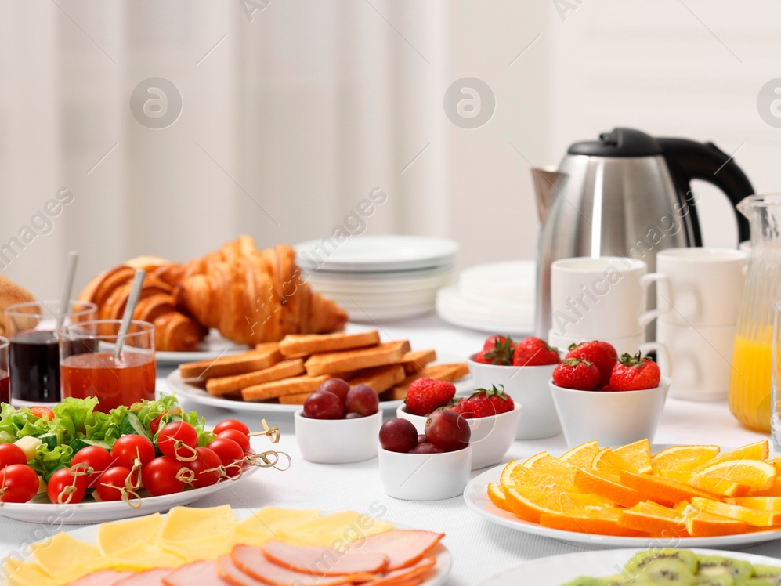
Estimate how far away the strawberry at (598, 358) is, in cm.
209.0
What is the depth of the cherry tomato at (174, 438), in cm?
196.0
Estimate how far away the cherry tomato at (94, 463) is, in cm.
194.0
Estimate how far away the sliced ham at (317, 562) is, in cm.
178.7
